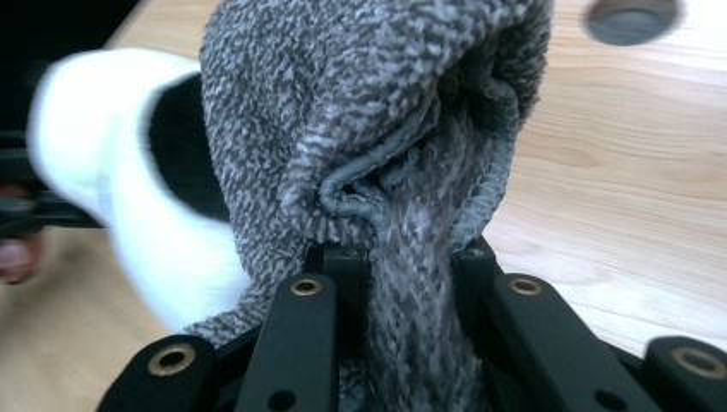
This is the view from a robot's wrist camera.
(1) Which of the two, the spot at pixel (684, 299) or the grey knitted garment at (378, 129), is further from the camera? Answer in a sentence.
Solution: The spot at pixel (684, 299), it's more distant.
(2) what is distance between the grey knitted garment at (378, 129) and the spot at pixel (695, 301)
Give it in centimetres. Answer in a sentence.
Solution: They're about 17.8 centimeters apart.
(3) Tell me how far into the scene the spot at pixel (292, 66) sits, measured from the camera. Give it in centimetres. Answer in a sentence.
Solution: The spot at pixel (292, 66) sits about 8.5 centimeters away.
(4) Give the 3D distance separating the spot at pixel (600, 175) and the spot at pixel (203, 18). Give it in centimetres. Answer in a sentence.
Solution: It comes to 42.8 centimeters.
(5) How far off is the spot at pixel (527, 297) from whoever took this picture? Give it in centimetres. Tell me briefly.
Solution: 7.0 centimeters.
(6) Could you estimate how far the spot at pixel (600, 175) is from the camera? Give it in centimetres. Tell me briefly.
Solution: Somewhere near 19.7 centimeters.
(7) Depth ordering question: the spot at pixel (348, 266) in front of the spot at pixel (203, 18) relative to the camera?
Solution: Yes.
